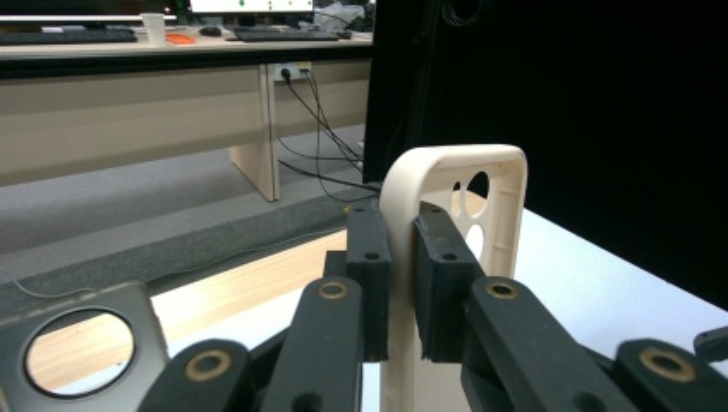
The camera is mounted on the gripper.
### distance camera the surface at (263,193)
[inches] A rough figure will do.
approximately 75 inches

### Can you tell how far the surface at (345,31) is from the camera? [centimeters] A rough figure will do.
approximately 179 centimeters

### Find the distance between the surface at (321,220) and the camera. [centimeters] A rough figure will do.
approximately 176 centimeters

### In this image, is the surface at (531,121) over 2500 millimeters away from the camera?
no

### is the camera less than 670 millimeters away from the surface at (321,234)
no

